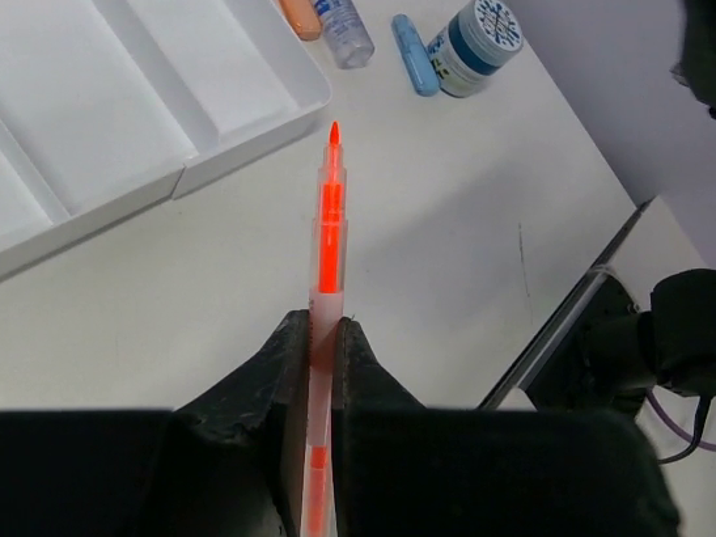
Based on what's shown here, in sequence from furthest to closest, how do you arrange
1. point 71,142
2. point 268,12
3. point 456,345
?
1. point 456,345
2. point 268,12
3. point 71,142

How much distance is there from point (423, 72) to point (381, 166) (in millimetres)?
117

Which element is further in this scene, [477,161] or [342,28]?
[477,161]

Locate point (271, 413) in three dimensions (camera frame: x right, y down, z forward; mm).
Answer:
(-13, 22, 78)

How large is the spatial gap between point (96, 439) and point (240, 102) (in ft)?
1.21

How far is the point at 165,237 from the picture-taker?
0.31 metres

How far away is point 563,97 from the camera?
2.168 feet

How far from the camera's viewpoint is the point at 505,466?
0.104 feet

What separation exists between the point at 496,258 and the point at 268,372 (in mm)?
397

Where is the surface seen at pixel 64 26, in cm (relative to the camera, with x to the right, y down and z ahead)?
(-18.4, -15.1, 31.5)

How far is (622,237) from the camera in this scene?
586 mm

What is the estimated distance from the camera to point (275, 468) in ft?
0.22

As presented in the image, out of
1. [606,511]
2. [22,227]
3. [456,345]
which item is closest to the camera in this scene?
[606,511]

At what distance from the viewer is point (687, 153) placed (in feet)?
2.00

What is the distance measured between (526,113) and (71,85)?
1.479ft

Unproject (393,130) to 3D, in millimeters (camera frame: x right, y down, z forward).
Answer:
(30, -120, 449)

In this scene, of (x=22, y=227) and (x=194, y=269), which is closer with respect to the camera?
(x=22, y=227)

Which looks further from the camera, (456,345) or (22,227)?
(456,345)

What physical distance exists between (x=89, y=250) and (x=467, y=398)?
0.935ft

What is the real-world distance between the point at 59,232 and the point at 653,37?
62.1 centimetres

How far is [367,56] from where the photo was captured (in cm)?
44.3

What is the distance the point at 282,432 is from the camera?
72mm

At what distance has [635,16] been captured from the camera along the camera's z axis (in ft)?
1.89
